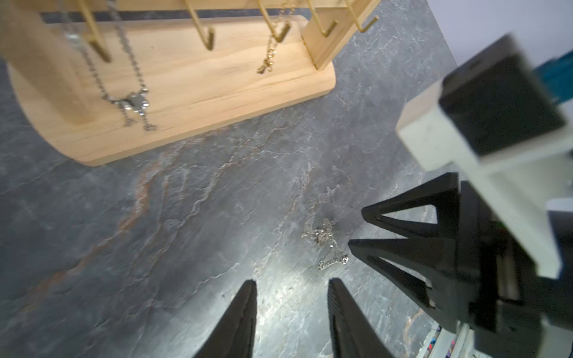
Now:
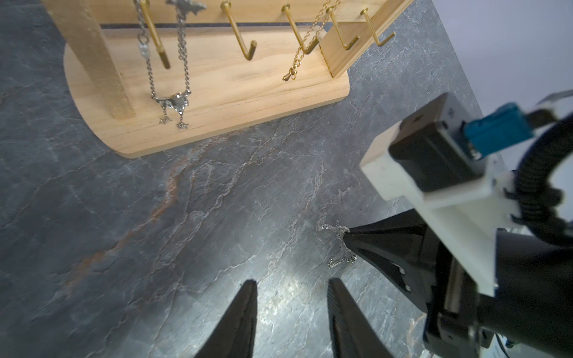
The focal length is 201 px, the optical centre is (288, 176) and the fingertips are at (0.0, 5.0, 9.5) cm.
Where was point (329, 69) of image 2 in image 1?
[312, 60]
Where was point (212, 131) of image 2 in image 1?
[185, 132]
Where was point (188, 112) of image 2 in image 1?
[156, 112]
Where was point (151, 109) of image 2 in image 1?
[114, 111]
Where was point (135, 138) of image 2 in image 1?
[96, 144]
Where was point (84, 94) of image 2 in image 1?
[30, 98]
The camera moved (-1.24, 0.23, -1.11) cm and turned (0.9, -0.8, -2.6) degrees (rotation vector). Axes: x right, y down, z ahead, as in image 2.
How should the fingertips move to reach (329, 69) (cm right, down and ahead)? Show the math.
Same point in image 1: (312, 60)
Lens distortion: small
Without the rotation = (312, 60) rotated by (-0.9, 0.8, 2.6) degrees = (320, 65)
Parallax in x = 320 - 329 = -9 px, too small to triangulate
Depth ~ 23.8 cm
Right of the camera ~ 4.7 cm
Down from the camera ~ -11.9 cm
Offset = (right, down, depth) - fingertips = (4.7, -11.9, 23.8) - (0.0, 5.0, 9.5) = (4.7, -16.9, 14.3) cm
Between the fingers? no
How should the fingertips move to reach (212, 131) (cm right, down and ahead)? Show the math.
Same point in image 1: (185, 132)
Lens distortion: small
Without the rotation = (185, 132) rotated by (-0.9, 0.8, 2.6) degrees = (191, 131)
Parallax in x = 191 - 212 = -21 px
Pixels from centre = 191 - 288 = -97 px
Depth = (focal length * move right - pixels from centre * move ahead) / parallax = (201 * (-1.24) - (-97) * (-1.11)) / (-21) = (-249.24 - 107.67) / (-21) = -356.91 / (-21) = 17.0 cm
Right of the camera ~ -6.5 cm
Down from the camera ~ -3.5 cm
Offset = (right, down, depth) - fingertips = (-6.5, -3.5, 17.0) - (0.0, 5.0, 9.5) = (-6.5, -8.5, 7.5) cm
Between the fingers? no
